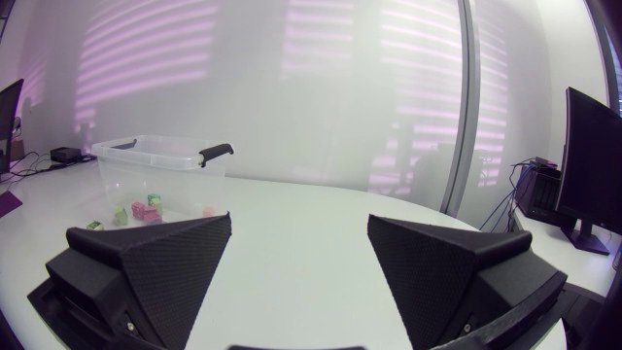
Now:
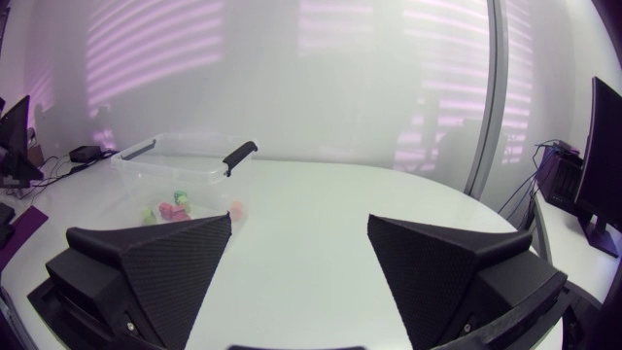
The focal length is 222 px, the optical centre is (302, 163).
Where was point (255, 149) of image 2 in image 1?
[231, 151]
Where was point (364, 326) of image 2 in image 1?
[340, 329]
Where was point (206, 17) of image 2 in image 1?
[198, 33]
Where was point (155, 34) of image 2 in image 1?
[149, 45]
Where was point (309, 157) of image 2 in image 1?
[284, 178]
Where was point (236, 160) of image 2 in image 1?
[212, 155]
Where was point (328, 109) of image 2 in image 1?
[304, 131]
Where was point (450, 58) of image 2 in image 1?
[425, 85]
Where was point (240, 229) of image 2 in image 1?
hidden
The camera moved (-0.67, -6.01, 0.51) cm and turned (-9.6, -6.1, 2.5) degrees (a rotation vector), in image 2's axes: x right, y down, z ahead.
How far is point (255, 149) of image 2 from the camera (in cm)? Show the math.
Match in image 1: (231, 151)
Lens distortion: small
Without the rotation = (231, 151) rotated by (9.6, 6.1, -2.5) degrees = (254, 116)
Shift in y = 116 - 149 = -33 px
Pixels from centre = 116 - 163 = -47 px
Depth = (focal length * move down - pixels from centre * move ahead) / shift = (222 * (-6.01) - (-47) * 0.51) / (-33) = (-1334.22 - (-23.97)) / (-33) = -1310.25 / (-33) = 39.7 cm
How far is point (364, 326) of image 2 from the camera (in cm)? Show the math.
Match in image 1: (340, 329)
Lens distortion: too large to triangulate
Estimated depth ≈ 24.1 cm
